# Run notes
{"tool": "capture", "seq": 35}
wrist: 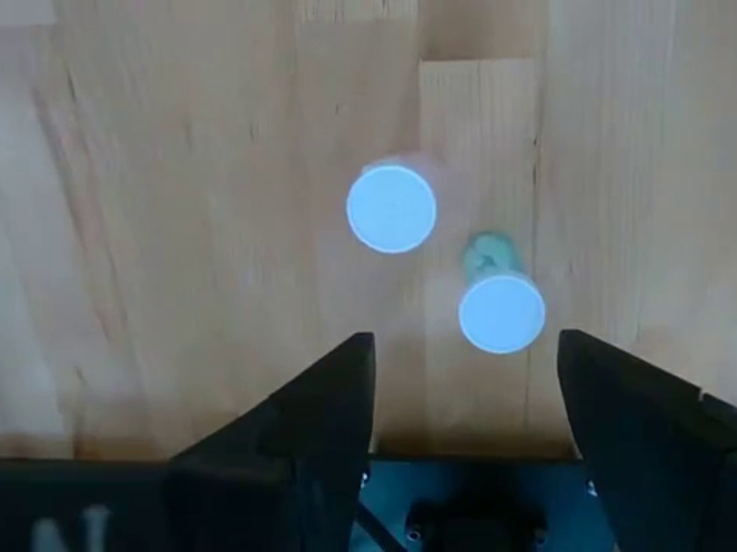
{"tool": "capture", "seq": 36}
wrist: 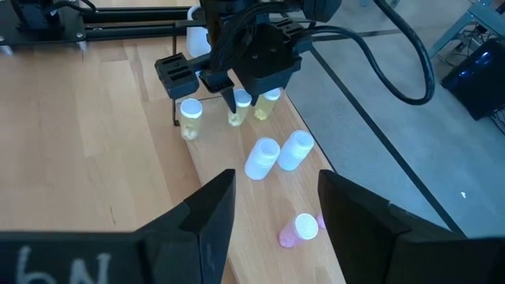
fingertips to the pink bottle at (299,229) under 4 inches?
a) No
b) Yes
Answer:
a)
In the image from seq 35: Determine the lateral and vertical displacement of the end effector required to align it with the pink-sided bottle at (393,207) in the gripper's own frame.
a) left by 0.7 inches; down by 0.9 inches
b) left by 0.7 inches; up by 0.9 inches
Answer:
b)
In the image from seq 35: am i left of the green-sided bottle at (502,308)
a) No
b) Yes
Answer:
b)
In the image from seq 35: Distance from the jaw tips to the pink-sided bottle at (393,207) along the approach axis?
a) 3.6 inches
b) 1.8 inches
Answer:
b)
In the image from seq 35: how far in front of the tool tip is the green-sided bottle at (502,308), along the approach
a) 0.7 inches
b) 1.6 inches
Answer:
b)
